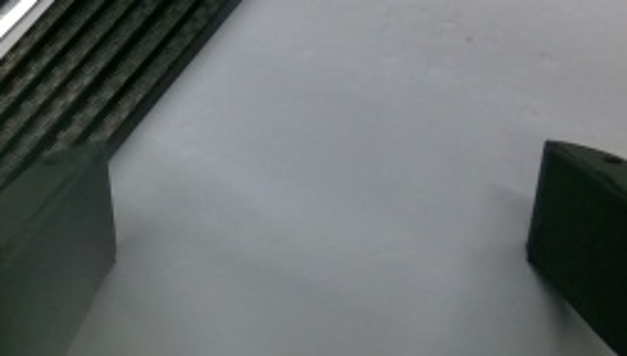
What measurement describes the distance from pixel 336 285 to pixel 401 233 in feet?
0.054

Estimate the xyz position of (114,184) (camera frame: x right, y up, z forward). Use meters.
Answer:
(-0.041, -0.001, 0.108)

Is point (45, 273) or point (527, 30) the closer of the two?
point (45, 273)

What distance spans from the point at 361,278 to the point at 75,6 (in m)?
0.089

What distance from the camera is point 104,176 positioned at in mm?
84

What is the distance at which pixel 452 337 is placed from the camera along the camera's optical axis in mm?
101

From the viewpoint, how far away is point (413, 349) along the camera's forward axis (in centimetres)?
9.9

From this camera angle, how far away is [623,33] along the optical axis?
5.08 inches

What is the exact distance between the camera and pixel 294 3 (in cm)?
12.8

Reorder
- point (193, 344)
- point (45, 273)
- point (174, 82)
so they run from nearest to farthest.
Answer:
point (45, 273)
point (193, 344)
point (174, 82)

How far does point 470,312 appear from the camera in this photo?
10.2 centimetres

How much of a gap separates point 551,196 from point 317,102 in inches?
2.01

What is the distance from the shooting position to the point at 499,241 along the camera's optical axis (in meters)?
0.108

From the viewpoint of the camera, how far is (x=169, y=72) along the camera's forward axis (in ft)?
0.376

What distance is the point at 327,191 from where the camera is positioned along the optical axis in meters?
0.110

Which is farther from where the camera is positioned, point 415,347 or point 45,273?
point 415,347

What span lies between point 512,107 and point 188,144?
0.232 feet

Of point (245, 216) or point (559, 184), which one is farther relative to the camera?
point (245, 216)

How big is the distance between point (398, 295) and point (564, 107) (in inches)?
2.23

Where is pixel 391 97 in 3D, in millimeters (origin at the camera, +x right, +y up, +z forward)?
(17, 18, 119)

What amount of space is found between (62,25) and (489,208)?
0.332 feet

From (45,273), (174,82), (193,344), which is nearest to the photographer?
(45,273)

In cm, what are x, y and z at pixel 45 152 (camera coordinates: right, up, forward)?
(-5.6, 0.5, 10.7)
